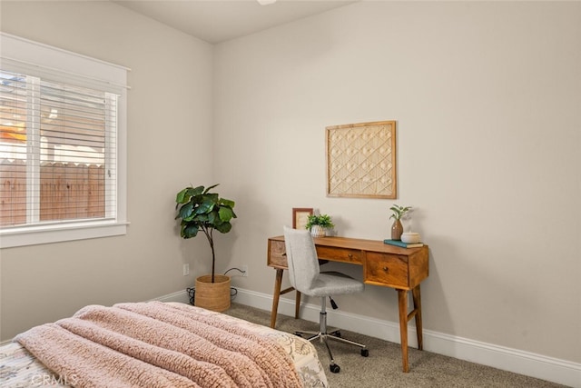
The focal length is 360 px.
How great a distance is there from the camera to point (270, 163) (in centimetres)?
375

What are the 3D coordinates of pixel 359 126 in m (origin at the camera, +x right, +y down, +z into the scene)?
(0.60, -0.58, 3.15)

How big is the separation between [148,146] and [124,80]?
0.63 m

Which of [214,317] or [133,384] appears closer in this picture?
[133,384]

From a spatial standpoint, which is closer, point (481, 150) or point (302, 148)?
point (481, 150)

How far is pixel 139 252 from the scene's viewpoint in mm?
3471

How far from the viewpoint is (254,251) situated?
3.89m

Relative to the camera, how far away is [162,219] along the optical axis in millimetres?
3688

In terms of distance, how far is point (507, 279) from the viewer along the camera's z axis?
255 cm

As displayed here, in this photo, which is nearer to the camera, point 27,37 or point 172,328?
point 172,328

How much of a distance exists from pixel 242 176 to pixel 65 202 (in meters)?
1.67

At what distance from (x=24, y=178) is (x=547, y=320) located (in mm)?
3845

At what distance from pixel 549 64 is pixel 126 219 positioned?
11.7 ft

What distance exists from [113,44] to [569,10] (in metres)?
3.51

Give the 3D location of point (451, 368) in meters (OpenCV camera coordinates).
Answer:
(1.13, 1.23, 2.55)

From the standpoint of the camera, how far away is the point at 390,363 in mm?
2611

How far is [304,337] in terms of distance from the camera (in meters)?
3.03

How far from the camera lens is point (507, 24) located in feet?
8.34

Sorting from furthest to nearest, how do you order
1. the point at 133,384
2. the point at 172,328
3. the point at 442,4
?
the point at 442,4, the point at 172,328, the point at 133,384

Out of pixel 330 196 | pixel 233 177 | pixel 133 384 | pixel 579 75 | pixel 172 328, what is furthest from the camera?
pixel 233 177

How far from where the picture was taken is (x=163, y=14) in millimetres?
3436

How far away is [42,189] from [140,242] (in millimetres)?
957

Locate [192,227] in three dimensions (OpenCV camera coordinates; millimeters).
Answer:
(-979, 334, 3604)
